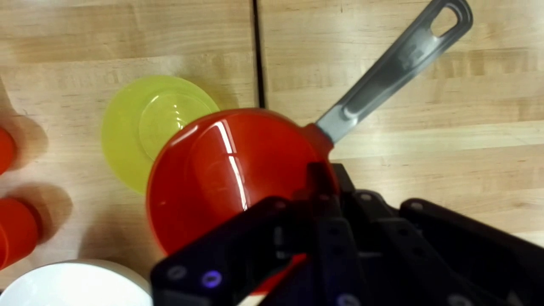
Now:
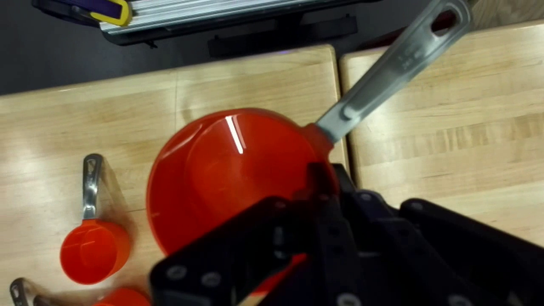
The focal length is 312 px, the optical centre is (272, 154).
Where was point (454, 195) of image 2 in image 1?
[366, 133]
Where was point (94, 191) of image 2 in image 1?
out of view
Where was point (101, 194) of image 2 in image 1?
out of view
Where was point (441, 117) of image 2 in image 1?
[359, 45]
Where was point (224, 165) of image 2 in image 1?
moved
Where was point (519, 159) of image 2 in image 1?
[438, 100]
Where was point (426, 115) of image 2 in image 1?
[342, 41]
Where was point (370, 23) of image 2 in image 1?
out of view
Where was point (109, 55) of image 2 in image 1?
out of view
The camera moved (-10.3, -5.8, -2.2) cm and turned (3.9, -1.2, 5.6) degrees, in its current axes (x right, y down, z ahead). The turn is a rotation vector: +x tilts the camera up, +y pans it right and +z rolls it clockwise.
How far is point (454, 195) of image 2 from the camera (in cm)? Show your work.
Same point in image 1: (366, 133)
Lens distortion: small
With the camera's turn undone = (366, 133) rotated by (-3.9, 1.2, -5.6) degrees = (371, 145)
Shift in x = 371 - 454 = -83 px
Pixels from centre = 371 - 272 = 99 px
Depth = (focal length * move right - pixels from centre * move ahead) / shift = (312 * (-10.3) - 99 * (-2.2)) / (-83) = (-3213.6 - (-217.8)) / (-83) = -2995.8 / (-83) = 36.1 cm
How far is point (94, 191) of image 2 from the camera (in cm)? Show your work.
Same point in image 1: out of view, so can't triangulate
Estimated depth ~ 33.9 cm
